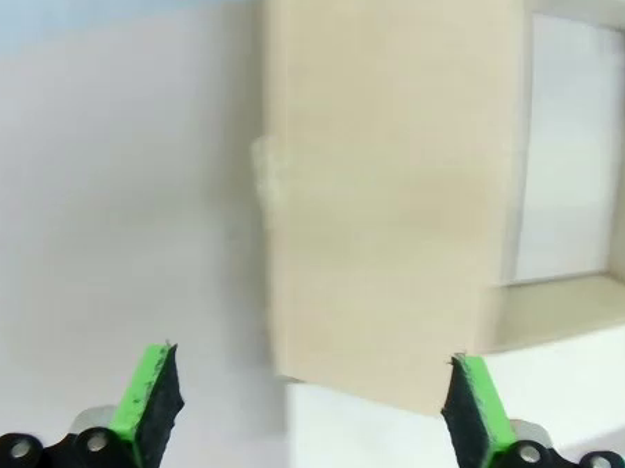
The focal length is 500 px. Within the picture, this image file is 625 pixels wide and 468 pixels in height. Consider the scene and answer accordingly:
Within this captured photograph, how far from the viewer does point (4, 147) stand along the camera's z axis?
0.33 meters

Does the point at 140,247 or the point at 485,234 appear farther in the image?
the point at 140,247

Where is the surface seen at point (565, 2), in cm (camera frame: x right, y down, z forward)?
(19.5, -17.6, 32.2)

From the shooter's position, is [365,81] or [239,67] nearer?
[365,81]

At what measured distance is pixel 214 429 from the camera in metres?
0.43

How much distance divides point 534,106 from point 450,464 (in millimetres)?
305

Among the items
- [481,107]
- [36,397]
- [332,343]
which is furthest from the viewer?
[36,397]

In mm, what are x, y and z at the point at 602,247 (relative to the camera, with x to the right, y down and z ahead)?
(292, 13, 451)

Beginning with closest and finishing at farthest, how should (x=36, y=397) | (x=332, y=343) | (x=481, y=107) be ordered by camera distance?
1. (x=481, y=107)
2. (x=332, y=343)
3. (x=36, y=397)

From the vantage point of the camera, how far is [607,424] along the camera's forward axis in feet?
1.28

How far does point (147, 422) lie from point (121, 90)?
0.29 m

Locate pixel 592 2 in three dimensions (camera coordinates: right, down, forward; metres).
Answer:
(0.210, -0.172, 0.307)

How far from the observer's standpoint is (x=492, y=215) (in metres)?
0.25

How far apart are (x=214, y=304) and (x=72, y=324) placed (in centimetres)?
12.2

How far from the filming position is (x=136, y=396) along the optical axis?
116 millimetres

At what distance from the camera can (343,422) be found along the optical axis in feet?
1.09

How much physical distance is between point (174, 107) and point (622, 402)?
46.0 cm

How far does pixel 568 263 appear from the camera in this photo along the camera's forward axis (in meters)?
0.45

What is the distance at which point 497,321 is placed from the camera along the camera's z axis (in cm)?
37.4

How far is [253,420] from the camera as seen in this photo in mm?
437

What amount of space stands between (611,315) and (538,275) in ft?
0.31

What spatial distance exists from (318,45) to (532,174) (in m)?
0.26
